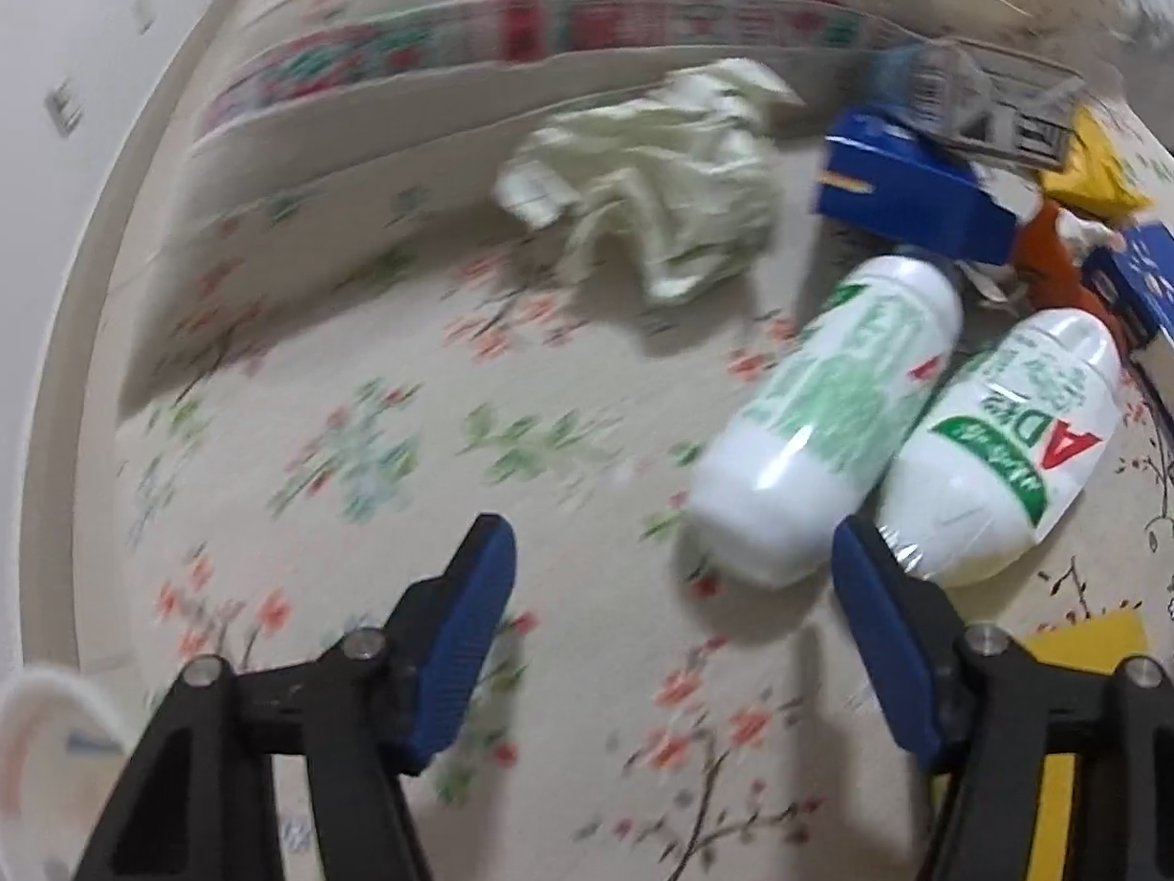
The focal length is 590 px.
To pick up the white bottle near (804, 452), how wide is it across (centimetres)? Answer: Something like 3.6 centimetres.
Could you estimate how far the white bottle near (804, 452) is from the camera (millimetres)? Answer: 126 millimetres from the camera.
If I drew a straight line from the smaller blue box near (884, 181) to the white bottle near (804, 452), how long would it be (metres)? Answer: 0.086 metres
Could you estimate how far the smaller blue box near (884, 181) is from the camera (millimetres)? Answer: Estimated at 156 millimetres.
